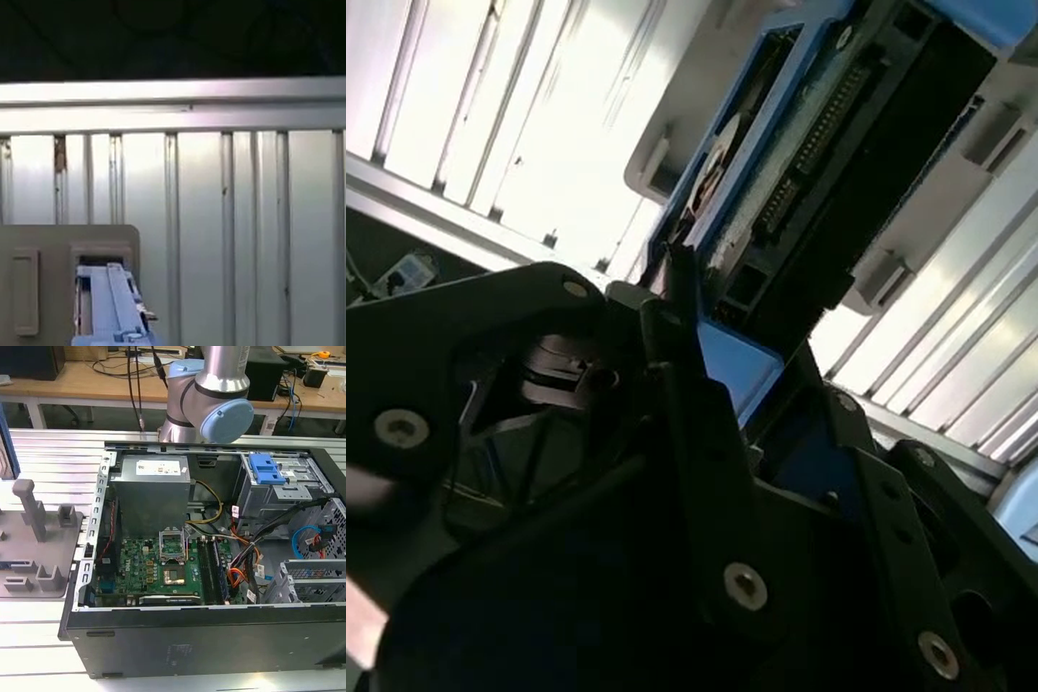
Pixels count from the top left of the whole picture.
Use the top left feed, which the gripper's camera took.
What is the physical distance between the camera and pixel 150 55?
1252 millimetres

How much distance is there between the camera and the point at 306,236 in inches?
16.33

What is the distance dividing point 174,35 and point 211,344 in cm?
96.0

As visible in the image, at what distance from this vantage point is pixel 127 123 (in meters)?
0.40

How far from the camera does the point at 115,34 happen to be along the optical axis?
4.074ft

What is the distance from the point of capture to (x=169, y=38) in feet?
4.13

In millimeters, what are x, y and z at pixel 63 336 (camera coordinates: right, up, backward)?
(-76, -114, -374)

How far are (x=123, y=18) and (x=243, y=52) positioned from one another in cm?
27.5

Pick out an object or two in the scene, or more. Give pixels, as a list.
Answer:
- disk [113, 314]

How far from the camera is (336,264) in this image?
1.368 feet

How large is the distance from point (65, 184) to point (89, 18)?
918 millimetres

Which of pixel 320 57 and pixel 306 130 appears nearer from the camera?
pixel 306 130

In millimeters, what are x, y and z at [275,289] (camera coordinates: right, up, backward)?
(72, -84, -410)

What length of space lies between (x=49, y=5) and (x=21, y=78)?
0.17 m

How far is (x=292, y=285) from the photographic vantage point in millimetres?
411

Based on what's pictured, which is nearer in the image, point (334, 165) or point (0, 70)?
point (334, 165)

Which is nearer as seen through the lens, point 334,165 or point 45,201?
point 45,201

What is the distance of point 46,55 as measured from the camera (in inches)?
48.03
